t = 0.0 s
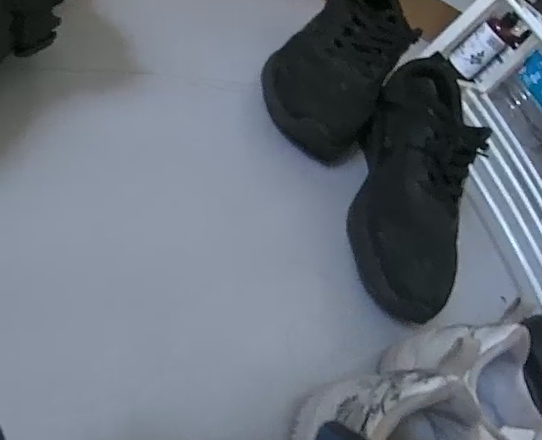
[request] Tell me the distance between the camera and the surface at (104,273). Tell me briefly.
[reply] Maybe 28.1 centimetres.
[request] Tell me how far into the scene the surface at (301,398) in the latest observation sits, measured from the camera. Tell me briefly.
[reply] Depth: 31.1 centimetres.
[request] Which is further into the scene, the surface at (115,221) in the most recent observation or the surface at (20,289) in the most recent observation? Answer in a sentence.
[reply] The surface at (115,221) in the most recent observation, it's more distant.
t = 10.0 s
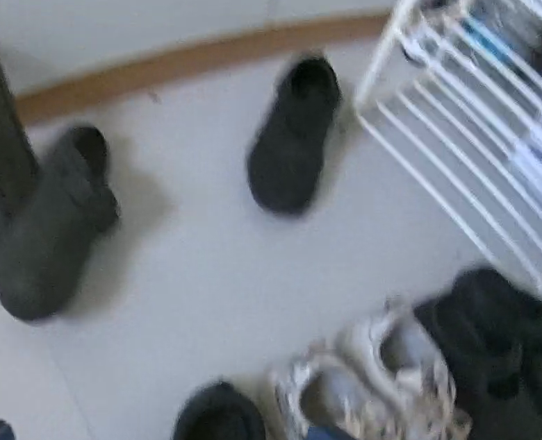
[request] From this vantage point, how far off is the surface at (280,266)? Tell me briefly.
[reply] Somewhere near 70.3 centimetres.
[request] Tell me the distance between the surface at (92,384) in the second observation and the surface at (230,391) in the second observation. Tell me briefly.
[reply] It comes to 18.5 centimetres.
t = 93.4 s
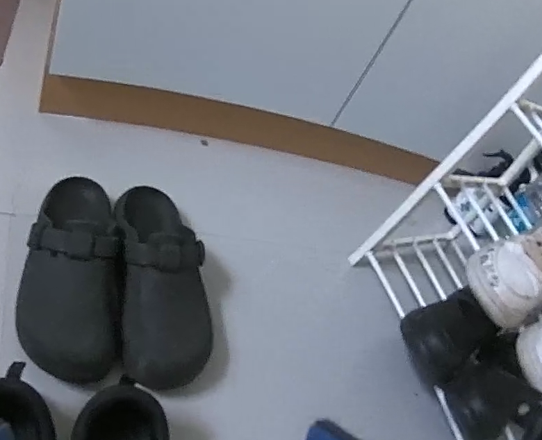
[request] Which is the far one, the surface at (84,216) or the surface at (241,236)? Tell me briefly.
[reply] The surface at (241,236) is the farther one.
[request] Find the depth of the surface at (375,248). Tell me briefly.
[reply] About 85.2 centimetres.
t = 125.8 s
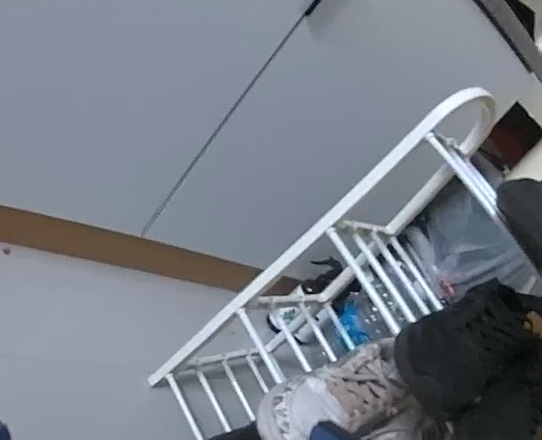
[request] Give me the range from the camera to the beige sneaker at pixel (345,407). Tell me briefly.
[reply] It's roughly 57.3 centimetres from the lens.
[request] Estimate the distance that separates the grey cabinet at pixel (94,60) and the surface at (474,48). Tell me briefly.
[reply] The distance is about 61.3 centimetres.
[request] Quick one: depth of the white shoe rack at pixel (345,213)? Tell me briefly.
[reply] Somewhere near 63.1 centimetres.
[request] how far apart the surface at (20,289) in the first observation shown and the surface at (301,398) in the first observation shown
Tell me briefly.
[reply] I get 18.3 centimetres.
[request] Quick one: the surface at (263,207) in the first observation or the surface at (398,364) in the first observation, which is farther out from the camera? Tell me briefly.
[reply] I think the surface at (263,207) in the first observation.
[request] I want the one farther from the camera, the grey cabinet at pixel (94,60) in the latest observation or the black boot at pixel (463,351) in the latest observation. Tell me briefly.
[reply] The grey cabinet sits farther back.
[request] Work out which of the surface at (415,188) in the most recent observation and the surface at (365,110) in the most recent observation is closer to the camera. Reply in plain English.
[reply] Should be the surface at (365,110) in the most recent observation.
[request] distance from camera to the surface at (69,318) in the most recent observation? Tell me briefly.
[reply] 76.0 centimetres from the camera.
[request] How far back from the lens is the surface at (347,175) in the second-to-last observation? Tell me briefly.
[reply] Roughly 103.7 centimetres.
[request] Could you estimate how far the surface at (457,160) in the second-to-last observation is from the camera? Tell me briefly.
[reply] That's 71.3 centimetres.
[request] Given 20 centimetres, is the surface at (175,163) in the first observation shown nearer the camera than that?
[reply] No
